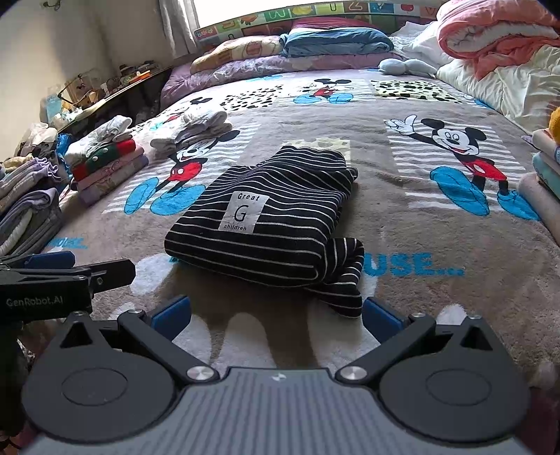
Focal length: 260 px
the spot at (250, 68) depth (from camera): 1137 mm
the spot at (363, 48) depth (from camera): 977 mm
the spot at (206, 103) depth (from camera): 964 mm
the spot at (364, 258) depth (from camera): 271 mm
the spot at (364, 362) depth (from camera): 61 mm
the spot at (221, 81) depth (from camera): 1194 mm
